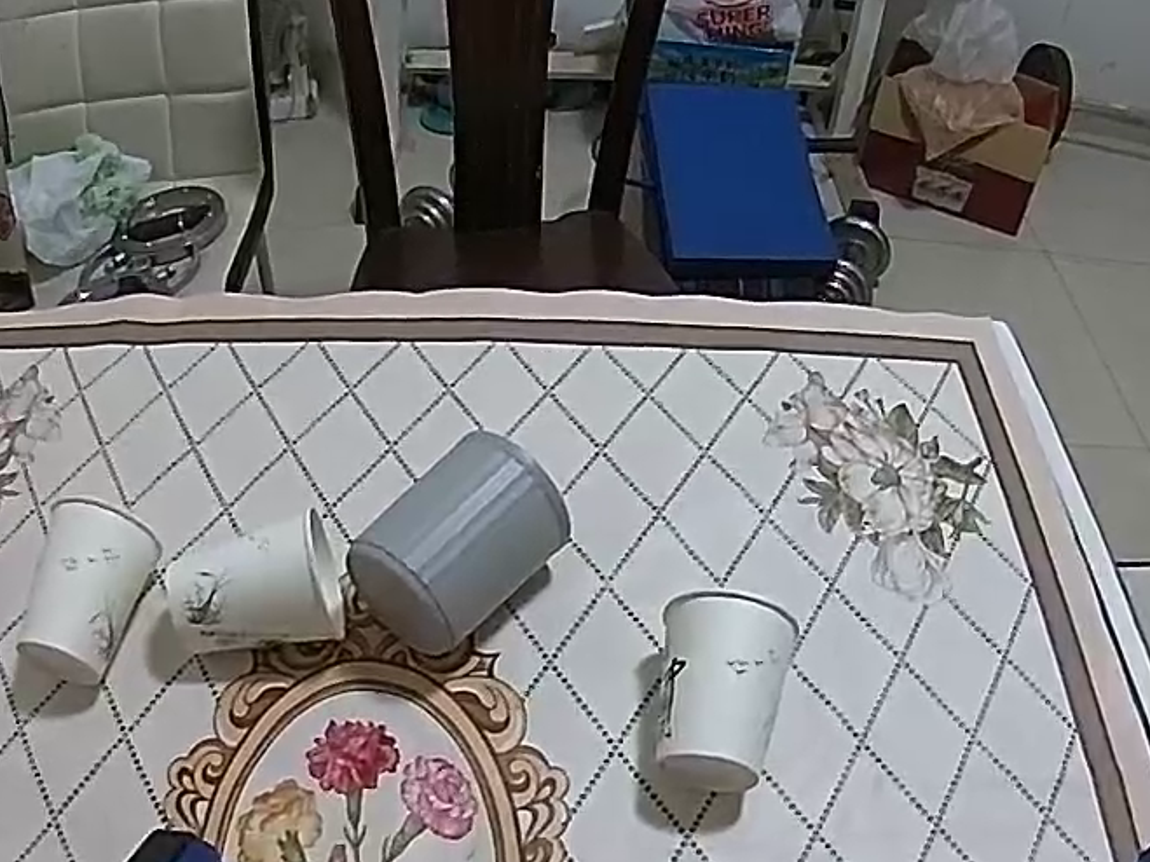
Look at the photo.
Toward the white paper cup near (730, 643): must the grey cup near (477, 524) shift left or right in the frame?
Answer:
Right
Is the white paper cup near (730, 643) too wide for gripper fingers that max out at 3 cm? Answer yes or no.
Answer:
Yes
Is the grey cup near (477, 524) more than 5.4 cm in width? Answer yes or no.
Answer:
Yes
